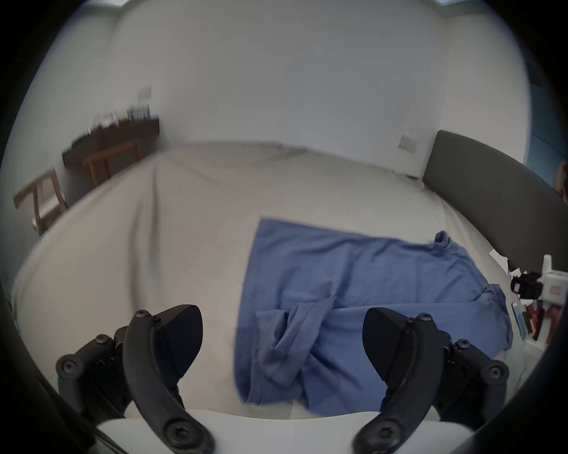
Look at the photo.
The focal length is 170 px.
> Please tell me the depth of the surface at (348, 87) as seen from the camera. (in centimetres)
81.1
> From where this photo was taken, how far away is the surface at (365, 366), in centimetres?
13.3
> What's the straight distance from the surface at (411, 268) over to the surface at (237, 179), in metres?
0.557
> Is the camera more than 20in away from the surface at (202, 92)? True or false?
true
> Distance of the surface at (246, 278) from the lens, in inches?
9.6
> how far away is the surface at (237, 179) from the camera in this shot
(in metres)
0.537
